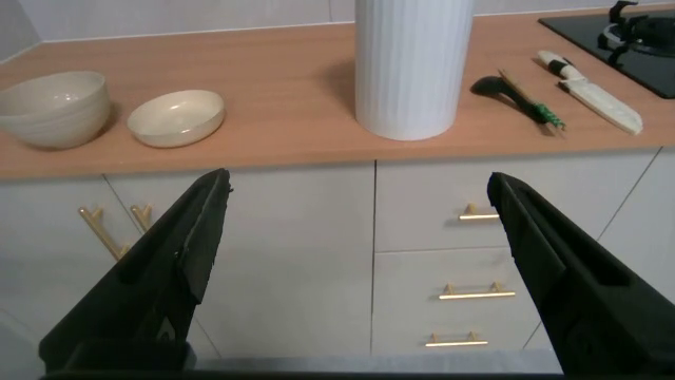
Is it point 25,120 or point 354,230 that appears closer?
point 25,120

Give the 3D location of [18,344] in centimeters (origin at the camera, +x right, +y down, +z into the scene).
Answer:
(-67.3, 32.6, 72.3)

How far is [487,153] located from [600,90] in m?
0.216

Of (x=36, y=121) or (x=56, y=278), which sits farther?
(x=56, y=278)

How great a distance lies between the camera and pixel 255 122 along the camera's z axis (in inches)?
18.11

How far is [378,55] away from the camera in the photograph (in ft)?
1.183

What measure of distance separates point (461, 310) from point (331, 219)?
0.401 meters

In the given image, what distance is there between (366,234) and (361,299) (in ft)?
0.671

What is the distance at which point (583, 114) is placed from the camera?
0.448 m

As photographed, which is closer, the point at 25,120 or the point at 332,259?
the point at 25,120

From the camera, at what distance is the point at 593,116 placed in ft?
1.453

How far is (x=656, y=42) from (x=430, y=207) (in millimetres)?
509

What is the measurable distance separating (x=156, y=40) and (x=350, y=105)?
54.8cm

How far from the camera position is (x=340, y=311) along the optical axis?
28.23 inches

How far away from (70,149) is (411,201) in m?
0.455

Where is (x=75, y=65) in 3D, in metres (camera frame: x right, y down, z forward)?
(-0.514, -0.243, 0.670)

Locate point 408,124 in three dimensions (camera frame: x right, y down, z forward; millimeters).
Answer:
(82, -75, 395)

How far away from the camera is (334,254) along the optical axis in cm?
57.0

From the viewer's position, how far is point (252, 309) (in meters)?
0.709

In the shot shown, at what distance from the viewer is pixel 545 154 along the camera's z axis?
0.426 m

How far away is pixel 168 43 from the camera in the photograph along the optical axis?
73.6 centimetres
